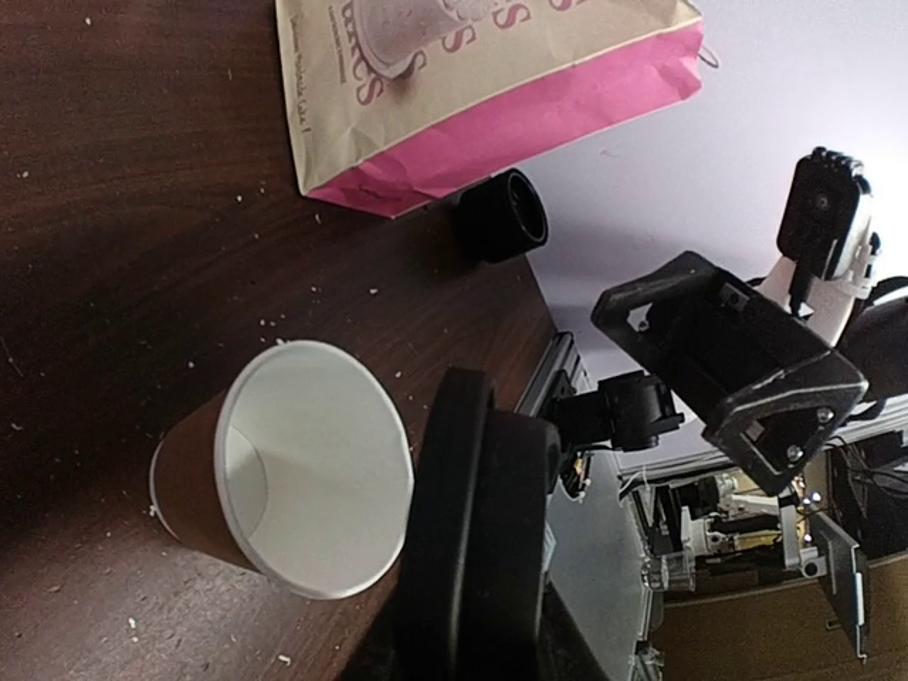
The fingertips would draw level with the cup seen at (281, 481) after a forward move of 105 mm.
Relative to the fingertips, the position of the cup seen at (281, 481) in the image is higher.
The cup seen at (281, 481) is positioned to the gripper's left.
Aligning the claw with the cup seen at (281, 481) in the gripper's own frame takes 93 mm left and 60 mm down.
